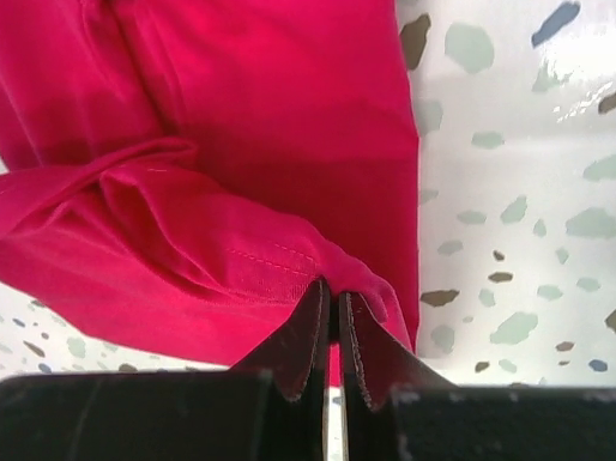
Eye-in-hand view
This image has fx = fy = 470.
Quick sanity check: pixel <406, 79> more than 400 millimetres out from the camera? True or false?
False

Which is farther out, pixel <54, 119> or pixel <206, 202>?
Pixel <54, 119>

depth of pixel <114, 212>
About 174 millimetres

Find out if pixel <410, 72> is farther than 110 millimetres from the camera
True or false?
True

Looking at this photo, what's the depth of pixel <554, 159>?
About 169 millimetres

